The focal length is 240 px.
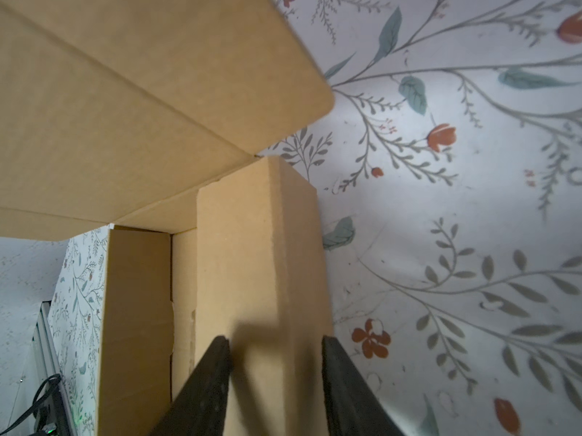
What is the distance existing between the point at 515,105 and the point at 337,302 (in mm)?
112

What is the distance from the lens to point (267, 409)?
8.2cm

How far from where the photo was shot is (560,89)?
98 millimetres

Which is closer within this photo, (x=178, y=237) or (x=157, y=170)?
(x=157, y=170)

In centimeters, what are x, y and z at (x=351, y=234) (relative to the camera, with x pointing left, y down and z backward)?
(-3.2, 0.8, -13.5)

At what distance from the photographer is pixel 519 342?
9.4cm

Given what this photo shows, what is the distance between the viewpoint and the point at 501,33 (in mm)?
111

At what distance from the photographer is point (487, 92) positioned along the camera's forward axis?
0.11 metres

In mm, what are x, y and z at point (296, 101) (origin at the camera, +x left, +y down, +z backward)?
(-1, -30, -68)

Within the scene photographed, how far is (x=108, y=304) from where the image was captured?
0.15m

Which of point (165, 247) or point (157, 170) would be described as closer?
point (157, 170)

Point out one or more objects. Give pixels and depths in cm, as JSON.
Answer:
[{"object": "tray wall", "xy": [262, 264], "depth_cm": 9.0}]

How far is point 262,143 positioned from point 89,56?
0.163 ft

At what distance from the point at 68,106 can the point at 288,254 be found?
7.6 cm

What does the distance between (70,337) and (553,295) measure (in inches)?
20.98

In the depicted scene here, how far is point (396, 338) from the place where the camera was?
0.378 feet

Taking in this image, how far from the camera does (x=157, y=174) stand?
96 mm

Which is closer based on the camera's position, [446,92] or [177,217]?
[446,92]
